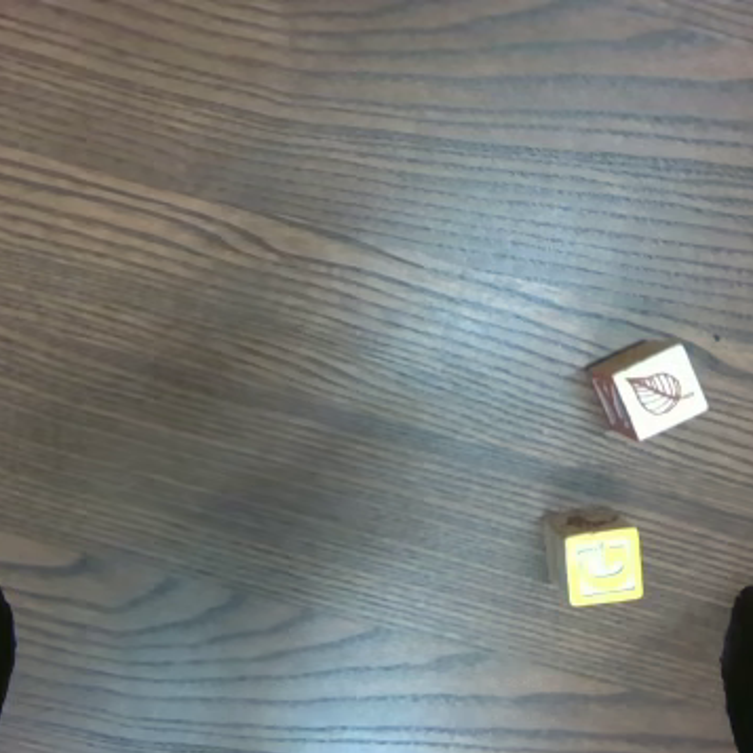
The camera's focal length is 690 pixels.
**Question:** Compute the lateral displacement of the block at 644,380 from the center of the fingertips.
**Answer:** From here, 4 inches right.

**Question:** Would the hand remain short of the block at 644,380 following a 10 inches forward move along its axis? Answer yes or no.
**Answer:** no

